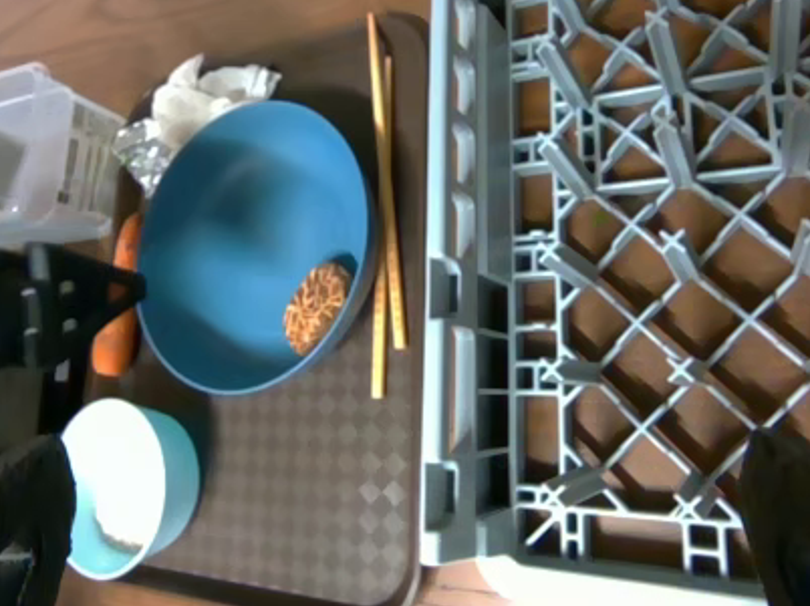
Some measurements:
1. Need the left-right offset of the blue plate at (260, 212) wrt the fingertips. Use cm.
11.8 centimeters to the left
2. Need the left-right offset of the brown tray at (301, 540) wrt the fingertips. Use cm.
7.5 centimeters to the left
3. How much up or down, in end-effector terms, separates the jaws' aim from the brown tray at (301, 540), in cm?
28.0 centimeters down
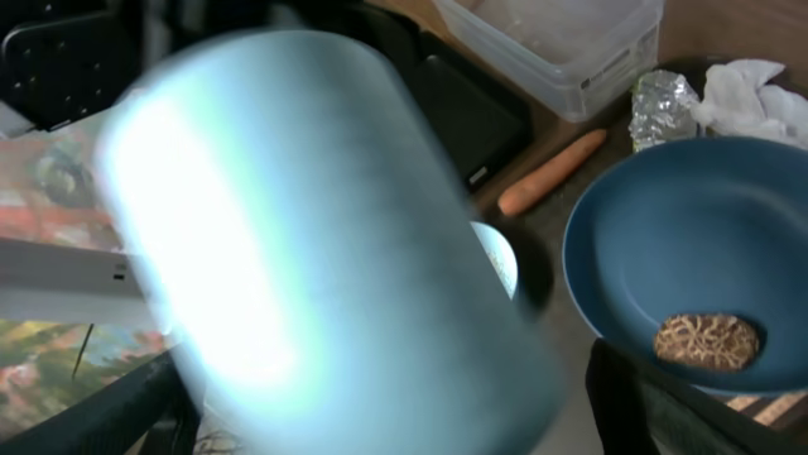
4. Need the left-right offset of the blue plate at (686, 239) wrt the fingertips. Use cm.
24.6 centimeters to the right
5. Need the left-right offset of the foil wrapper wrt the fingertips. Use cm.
25.4 centimeters to the right
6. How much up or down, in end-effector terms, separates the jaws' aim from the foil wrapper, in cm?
1.9 centimeters up
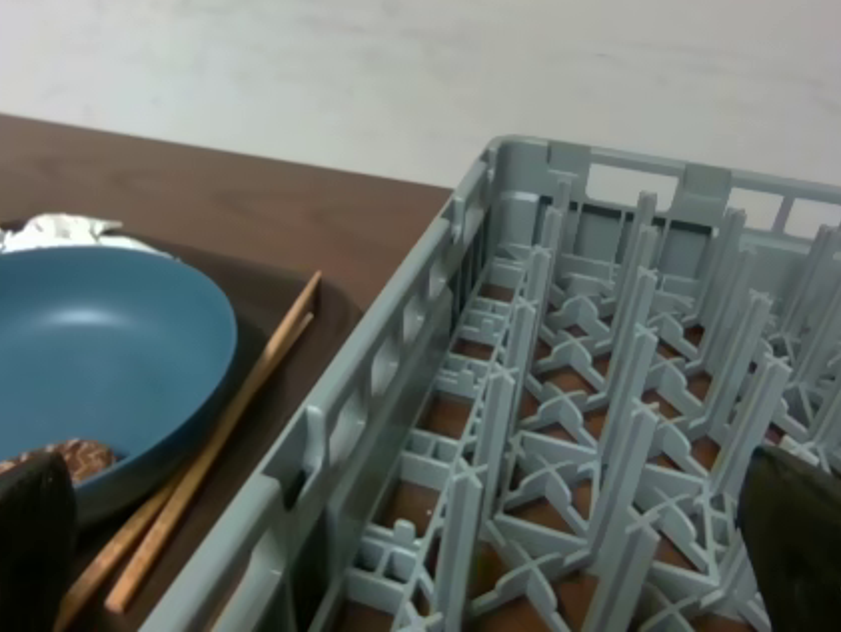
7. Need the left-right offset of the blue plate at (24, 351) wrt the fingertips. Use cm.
22.2 centimeters to the left
